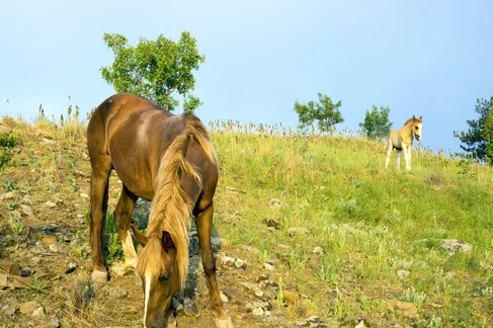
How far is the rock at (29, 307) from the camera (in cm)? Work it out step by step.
Endpoints: (18, 309), (40, 305)
True span ≈ 23.2 cm
Span in the image = √((40 - 18)² + (309 - 305)²) = 22 px
Focal length ≈ 450 px
Depth = focal length × true span / span in the image = 450 × 23.2 / 22 = 474.5 cm
